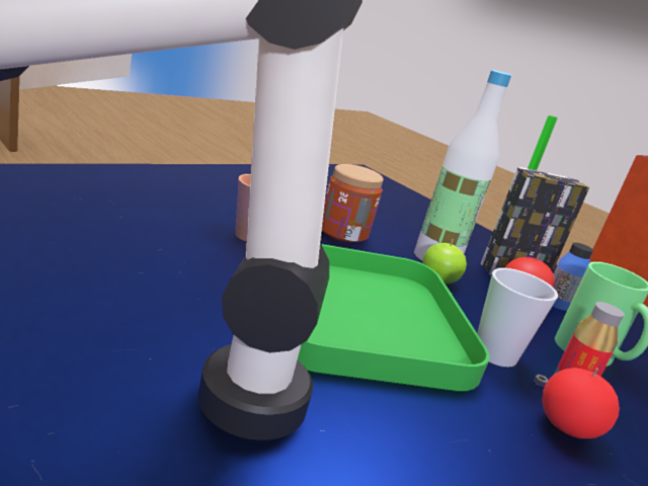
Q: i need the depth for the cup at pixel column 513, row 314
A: approx. 65.9 cm
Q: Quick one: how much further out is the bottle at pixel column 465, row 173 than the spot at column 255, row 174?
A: approx. 44.4 cm
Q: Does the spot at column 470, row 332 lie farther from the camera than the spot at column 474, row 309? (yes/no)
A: no
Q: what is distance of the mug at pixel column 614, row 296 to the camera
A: approx. 71.7 cm
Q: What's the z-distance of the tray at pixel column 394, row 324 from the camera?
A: approx. 71.6 cm
